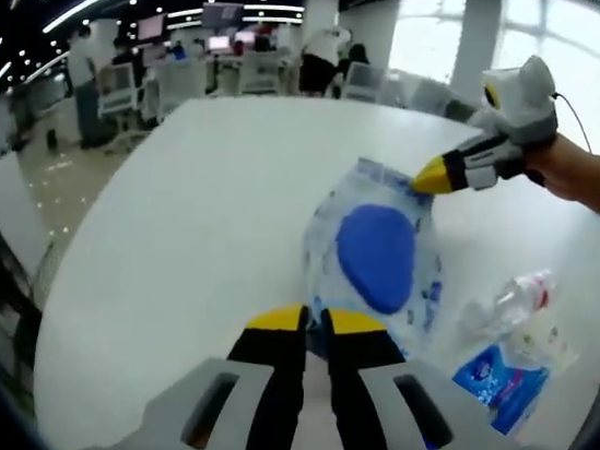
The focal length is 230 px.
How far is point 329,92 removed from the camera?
8.431 ft

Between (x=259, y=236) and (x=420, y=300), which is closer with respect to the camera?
(x=420, y=300)

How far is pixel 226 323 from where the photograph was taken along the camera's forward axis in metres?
0.175

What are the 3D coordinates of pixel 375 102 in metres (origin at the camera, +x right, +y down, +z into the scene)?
(0.887, -1.455, 2.377)

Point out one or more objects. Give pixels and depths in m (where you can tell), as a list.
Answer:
- white table [195, 235]: 0.244 m
- clear plastic bottle [509, 304]
- blue packet [498, 380]
- clear plastic bag [337, 225]

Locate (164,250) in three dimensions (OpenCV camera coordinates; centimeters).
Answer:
(-14.8, 3.0, 22.2)

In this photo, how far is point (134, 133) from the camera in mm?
2105

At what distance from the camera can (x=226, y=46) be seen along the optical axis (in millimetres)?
2207

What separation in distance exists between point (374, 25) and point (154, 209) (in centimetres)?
559.9

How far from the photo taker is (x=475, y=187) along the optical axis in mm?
182

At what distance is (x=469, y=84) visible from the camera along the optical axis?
6.422 feet

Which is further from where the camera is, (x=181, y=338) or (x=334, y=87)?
(x=334, y=87)

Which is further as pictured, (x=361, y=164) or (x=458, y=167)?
(x=361, y=164)

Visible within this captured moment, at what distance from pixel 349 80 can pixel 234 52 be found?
155.2 cm

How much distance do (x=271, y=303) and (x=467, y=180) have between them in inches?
8.73

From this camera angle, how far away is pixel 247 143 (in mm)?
430

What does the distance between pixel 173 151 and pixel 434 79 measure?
3.703 metres

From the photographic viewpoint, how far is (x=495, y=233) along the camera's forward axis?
0.286 meters
